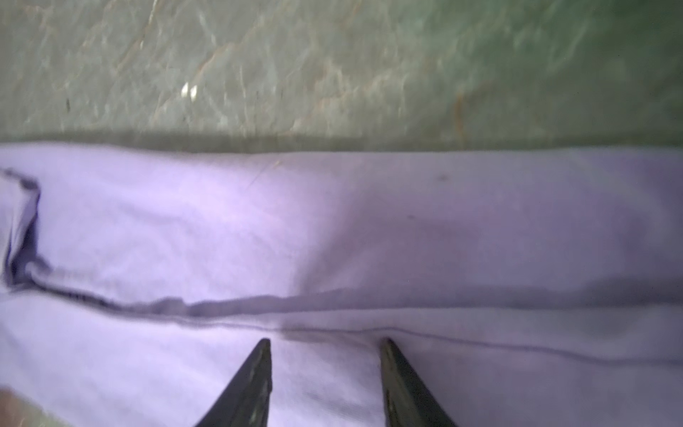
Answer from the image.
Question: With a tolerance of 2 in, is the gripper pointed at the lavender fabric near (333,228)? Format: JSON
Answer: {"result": true}

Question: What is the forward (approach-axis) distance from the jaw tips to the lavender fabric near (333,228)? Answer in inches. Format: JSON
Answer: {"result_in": 1.1}

